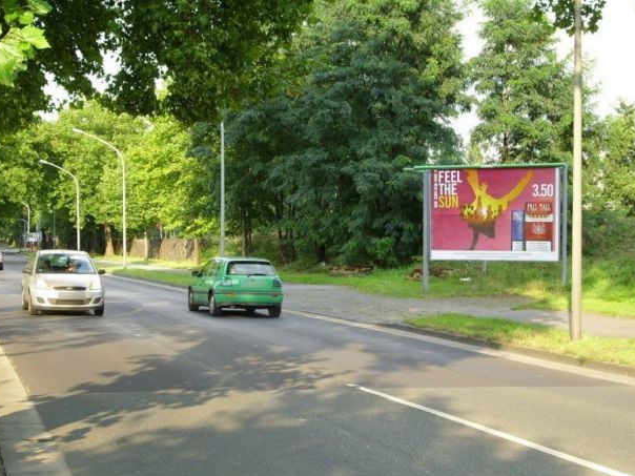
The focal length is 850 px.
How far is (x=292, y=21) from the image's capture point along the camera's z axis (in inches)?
476

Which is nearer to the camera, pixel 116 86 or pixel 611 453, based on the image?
pixel 611 453

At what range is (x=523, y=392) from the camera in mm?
9996

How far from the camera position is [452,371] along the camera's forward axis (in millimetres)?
11706

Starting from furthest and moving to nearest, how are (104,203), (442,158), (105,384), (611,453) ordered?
1. (104,203)
2. (442,158)
3. (105,384)
4. (611,453)

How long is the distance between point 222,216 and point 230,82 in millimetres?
24173

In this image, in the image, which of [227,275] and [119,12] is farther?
[227,275]

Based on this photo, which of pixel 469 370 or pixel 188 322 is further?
pixel 188 322

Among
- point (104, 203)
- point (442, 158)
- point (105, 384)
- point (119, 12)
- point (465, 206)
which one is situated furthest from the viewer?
point (104, 203)

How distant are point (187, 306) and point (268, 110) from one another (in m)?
18.4

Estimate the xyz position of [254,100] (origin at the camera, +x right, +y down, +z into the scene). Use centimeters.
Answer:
(-99, -218, 1351)

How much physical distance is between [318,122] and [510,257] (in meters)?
15.3

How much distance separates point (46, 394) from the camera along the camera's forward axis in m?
9.40

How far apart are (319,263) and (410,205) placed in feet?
24.2

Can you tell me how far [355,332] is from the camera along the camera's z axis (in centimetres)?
1731

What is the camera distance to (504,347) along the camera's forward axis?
47.5 feet

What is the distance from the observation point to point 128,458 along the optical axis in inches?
260

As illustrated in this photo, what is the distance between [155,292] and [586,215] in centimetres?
1760

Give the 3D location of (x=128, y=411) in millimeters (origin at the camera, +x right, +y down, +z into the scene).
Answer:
(-1896, 1743, 8496)

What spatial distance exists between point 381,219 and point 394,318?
57.8 feet

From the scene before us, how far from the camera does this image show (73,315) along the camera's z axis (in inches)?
805

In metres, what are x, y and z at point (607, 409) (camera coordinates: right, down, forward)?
(3.02, 1.79, 8.98)

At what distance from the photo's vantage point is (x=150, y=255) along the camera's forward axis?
76309mm
